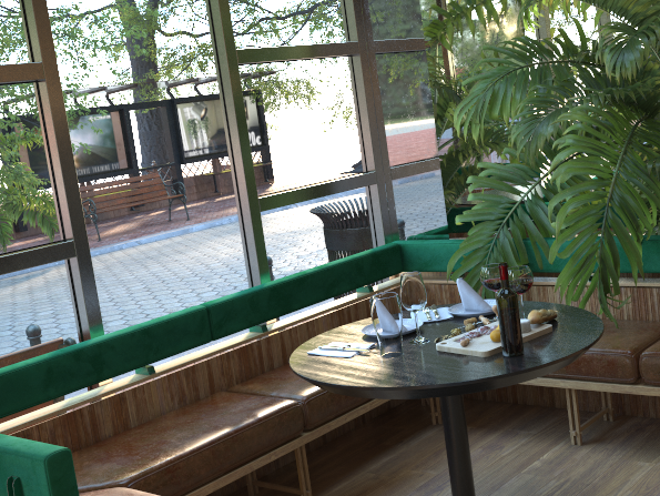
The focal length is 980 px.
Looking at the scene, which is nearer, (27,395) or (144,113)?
(27,395)

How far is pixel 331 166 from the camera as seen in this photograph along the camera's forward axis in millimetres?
5143

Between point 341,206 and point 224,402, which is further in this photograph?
point 341,206

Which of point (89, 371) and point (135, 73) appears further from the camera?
point (135, 73)

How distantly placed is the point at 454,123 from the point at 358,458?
1.74 metres

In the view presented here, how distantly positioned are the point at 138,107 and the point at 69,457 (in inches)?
80.1

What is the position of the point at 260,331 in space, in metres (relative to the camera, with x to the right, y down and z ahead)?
(-0.32, 0.38, 4.52)

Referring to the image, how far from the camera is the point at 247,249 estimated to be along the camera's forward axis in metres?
4.69

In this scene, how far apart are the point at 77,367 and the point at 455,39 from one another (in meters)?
2.70

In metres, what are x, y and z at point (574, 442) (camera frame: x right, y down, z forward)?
(1.07, 0.85, 4.31)

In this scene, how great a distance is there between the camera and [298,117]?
4966 mm

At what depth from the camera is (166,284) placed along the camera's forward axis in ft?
14.2

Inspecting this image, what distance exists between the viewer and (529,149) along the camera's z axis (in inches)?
183

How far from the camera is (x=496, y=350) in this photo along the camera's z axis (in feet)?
10.4

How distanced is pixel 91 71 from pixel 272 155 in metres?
1.08

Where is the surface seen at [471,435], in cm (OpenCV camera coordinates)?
(67, 88, 462)

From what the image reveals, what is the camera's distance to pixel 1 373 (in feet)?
11.5

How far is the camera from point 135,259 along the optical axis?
13.8 ft

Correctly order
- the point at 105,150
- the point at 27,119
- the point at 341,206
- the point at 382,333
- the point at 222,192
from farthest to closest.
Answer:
the point at 341,206 → the point at 222,192 → the point at 105,150 → the point at 27,119 → the point at 382,333

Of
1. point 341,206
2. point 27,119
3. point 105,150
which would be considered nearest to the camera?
point 27,119

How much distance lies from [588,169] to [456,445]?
4.82ft

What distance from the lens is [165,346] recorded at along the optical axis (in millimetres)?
4062

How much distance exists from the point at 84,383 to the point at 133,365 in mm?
232
